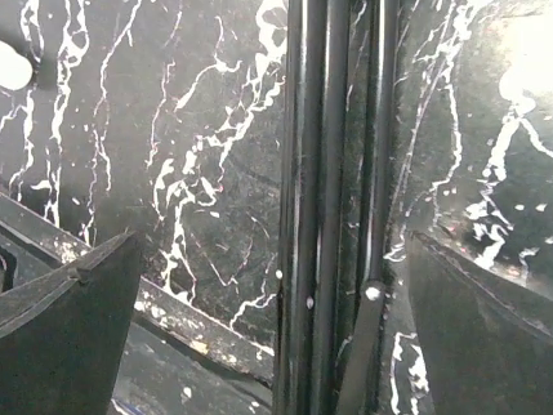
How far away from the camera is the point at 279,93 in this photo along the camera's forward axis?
26.9 cm

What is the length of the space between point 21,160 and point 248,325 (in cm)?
22.7

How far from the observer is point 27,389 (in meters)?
0.084

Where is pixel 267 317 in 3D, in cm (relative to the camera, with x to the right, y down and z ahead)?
(-0.5, 6.3, 29.4)

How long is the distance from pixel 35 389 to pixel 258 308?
0.700ft

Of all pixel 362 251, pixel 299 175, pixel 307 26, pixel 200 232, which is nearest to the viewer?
pixel 307 26

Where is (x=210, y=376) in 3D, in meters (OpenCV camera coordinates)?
(-0.042, 0.107, 0.326)

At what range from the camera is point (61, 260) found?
0.385m

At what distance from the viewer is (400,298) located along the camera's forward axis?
0.828 feet

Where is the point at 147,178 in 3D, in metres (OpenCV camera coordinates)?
(-0.083, -0.019, 0.325)

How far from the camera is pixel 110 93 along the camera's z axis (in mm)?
331

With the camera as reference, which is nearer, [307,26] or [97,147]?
[307,26]

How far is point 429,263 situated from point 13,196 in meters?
0.368

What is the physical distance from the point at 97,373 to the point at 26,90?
0.322m

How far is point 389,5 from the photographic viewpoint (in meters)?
0.219

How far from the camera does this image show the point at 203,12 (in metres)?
0.286

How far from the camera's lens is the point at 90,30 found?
332mm

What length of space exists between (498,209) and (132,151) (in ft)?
0.729

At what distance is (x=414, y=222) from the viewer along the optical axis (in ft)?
0.798

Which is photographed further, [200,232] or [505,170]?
[200,232]

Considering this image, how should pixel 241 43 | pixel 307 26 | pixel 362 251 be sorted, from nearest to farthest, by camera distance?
1. pixel 307 26
2. pixel 362 251
3. pixel 241 43

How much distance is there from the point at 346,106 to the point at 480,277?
0.136m

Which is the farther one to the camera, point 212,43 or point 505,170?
point 212,43
